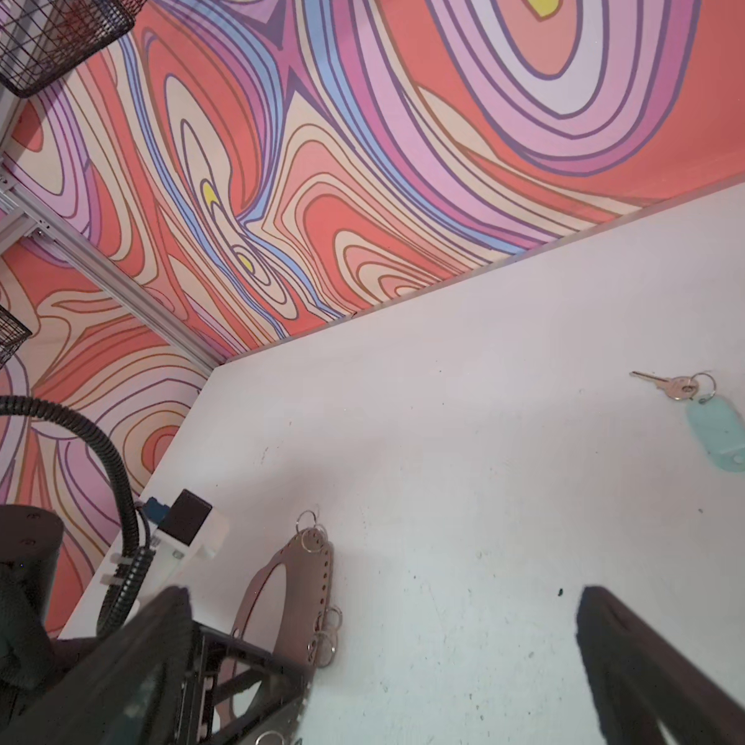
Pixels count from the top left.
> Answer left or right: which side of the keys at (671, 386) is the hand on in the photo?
Left
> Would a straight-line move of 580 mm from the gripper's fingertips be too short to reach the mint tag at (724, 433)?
No
